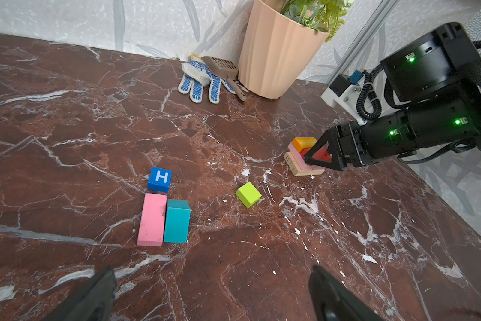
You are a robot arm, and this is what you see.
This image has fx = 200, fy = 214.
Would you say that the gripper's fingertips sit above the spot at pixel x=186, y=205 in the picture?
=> no
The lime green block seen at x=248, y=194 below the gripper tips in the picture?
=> no
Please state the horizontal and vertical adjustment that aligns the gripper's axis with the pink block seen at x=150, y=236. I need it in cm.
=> 7.2 centimetres left / 9.8 centimetres down
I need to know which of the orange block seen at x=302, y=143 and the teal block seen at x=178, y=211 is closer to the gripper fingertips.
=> the teal block
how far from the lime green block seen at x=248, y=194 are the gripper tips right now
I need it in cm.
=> about 24.0 centimetres
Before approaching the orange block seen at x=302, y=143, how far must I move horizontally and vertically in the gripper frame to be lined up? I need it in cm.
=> 18.6 centimetres right / 6.8 centimetres down
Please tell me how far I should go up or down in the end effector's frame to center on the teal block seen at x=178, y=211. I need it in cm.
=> 8.3 centimetres down
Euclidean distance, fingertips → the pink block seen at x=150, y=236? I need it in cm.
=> about 17.1 centimetres
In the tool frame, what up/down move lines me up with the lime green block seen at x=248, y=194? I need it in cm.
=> 10.5 centimetres down
